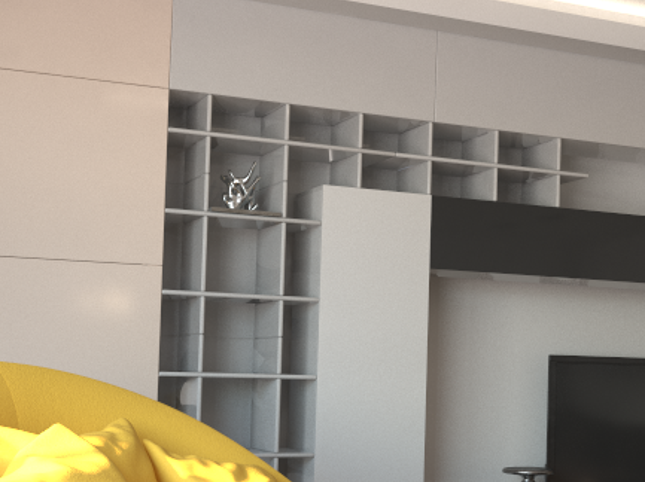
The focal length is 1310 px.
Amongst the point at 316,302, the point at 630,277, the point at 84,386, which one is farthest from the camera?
the point at 630,277

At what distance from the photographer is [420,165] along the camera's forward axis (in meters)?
5.78

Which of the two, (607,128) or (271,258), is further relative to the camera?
(607,128)

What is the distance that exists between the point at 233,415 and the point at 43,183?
4.16ft

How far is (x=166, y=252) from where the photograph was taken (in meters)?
5.67

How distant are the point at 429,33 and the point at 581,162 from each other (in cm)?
115

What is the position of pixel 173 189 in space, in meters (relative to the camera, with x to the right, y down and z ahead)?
(-0.61, -0.21, 5.70)

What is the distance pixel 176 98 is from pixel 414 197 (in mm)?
1055

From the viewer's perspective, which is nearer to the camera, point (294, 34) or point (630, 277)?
point (294, 34)

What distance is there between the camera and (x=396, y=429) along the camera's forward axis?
555cm

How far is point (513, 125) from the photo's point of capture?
585 centimetres

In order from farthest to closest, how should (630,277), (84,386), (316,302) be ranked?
(630,277) → (316,302) → (84,386)

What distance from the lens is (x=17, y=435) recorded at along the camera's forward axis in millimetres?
3482

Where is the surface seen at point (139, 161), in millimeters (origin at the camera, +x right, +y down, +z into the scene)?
(-695, -304, 5298)

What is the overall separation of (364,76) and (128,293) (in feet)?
4.42

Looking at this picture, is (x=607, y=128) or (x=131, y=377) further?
(x=607, y=128)

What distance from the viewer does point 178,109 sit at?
574 cm

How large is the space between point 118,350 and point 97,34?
1213 mm

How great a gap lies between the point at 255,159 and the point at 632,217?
175cm

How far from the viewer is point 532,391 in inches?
244

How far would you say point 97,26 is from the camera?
5.29 meters

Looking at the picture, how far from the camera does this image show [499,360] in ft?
20.2

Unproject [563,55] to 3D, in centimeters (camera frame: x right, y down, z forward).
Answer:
(110, -85, 597)
